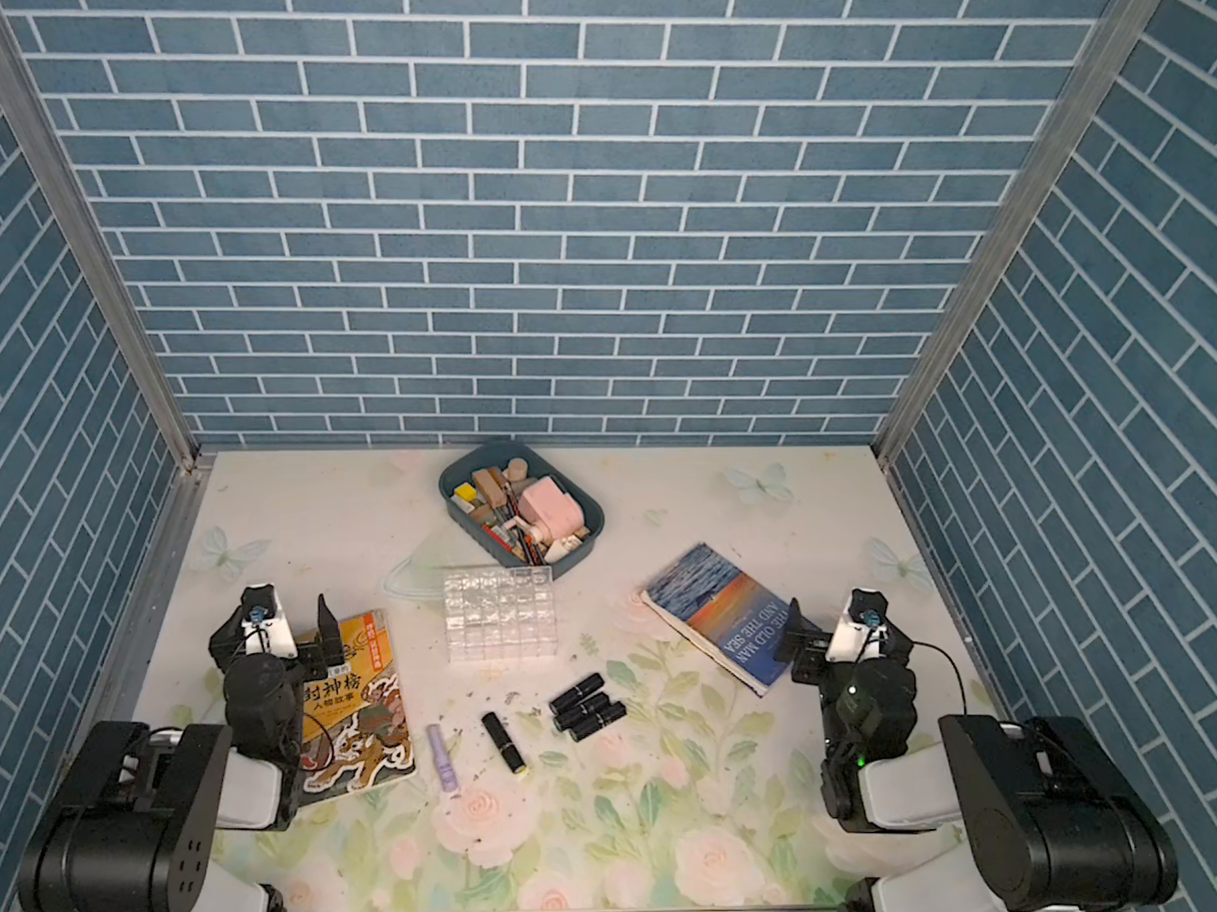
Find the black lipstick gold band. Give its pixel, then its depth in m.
(514, 757), 0.891 m
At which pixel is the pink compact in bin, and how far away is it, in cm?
(544, 503), 106.8 cm
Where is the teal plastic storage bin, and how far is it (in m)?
(512, 499), 1.119 m
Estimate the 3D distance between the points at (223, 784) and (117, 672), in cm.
60.6
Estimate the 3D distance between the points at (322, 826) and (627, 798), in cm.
35.8
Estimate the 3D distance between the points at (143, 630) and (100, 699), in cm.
10.4
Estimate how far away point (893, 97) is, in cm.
84.6
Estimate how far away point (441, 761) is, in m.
0.886
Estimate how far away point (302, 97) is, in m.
0.843
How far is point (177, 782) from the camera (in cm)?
48.2
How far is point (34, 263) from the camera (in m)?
0.879
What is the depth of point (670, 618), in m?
1.017
